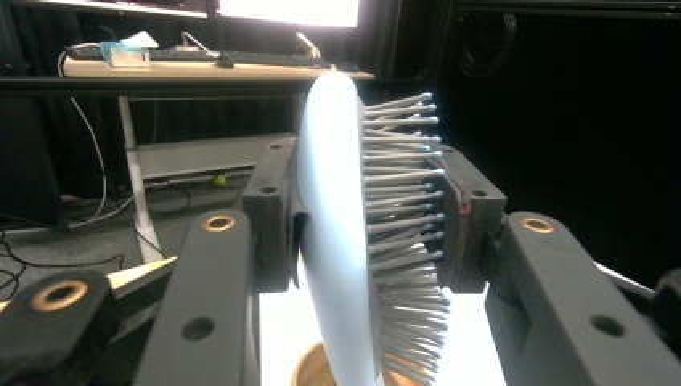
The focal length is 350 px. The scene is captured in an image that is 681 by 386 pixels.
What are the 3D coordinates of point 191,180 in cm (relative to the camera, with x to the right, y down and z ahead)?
(-85.4, -7.3, 199.4)

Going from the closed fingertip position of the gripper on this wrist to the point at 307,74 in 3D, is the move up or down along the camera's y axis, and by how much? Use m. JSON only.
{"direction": "up", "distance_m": 0.409}

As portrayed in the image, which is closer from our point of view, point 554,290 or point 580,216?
point 554,290

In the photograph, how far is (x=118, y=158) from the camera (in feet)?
4.580

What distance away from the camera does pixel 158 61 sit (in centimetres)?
114.7

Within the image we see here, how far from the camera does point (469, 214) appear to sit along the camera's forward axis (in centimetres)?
8.5

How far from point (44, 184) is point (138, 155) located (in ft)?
1.072

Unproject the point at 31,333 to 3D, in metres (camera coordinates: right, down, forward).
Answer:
(-0.047, 0.021, 0.052)

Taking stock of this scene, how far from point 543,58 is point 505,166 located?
15.08 inches

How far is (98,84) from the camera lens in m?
0.808

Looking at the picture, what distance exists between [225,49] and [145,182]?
862 millimetres

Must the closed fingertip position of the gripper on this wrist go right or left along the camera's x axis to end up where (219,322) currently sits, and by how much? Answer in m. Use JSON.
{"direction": "left", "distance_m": 0.023}

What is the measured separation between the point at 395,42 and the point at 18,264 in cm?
168.4

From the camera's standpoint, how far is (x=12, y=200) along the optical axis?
1265 millimetres

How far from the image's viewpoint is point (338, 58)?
177.3 cm

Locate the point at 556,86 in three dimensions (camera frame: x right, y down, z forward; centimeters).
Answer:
(68.9, -34.4, 110.7)

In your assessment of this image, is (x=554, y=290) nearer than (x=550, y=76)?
Yes

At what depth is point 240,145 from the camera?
65.50 inches

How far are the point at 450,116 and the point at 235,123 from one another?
98.5 cm

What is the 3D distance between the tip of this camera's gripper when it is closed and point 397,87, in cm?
131.3

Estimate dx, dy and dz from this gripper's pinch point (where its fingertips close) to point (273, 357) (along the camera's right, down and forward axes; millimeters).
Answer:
(-59, 137, 173)

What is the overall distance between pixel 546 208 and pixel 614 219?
0.653 feet

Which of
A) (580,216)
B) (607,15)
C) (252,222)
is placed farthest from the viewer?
(580,216)

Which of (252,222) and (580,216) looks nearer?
(252,222)

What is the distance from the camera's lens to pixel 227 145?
163.1 cm

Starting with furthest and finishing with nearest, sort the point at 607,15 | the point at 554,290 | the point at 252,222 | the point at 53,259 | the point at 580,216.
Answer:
the point at 53,259 > the point at 580,216 > the point at 607,15 > the point at 252,222 > the point at 554,290

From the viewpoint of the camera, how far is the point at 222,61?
118.9 centimetres
